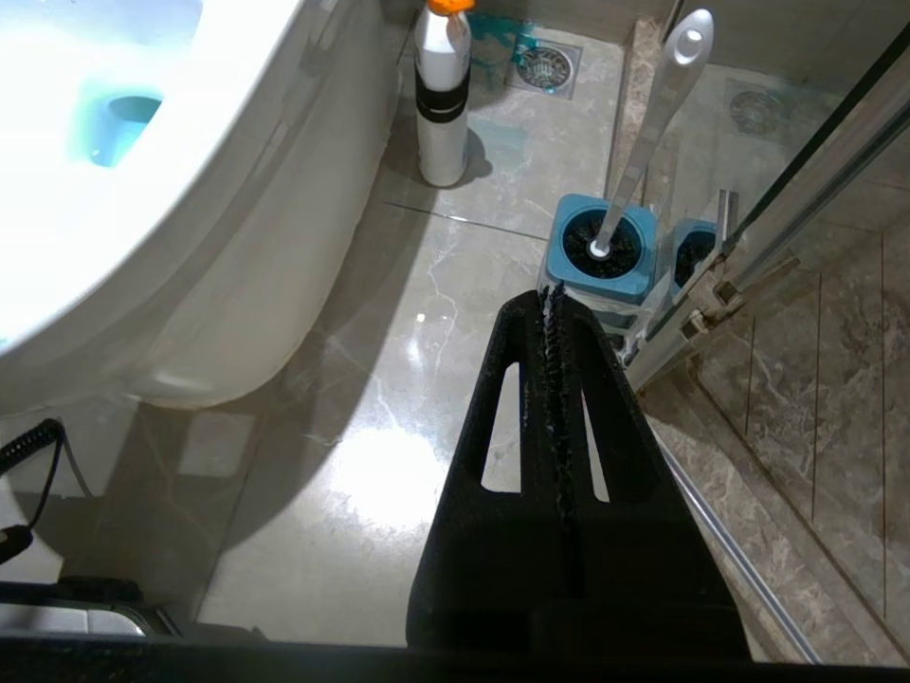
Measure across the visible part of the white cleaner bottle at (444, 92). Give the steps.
Physical size ≈ 5.5 cm
Endpoints: (416, 91), (468, 93)
Size in the image = √((468 − 416)² + (93 − 91)²) = 52 px
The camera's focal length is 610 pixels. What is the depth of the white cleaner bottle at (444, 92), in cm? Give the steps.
Depth = focal length × physical size / size in the image = 610 × 5.5 / 52 = 64.5 cm
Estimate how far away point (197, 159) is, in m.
0.338
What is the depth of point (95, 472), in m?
0.670
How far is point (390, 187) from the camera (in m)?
0.803
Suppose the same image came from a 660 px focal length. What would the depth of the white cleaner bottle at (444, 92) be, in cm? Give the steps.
Depth = focal length × physical size / size in the image = 660 × 5.5 / 52 = 69.8 cm
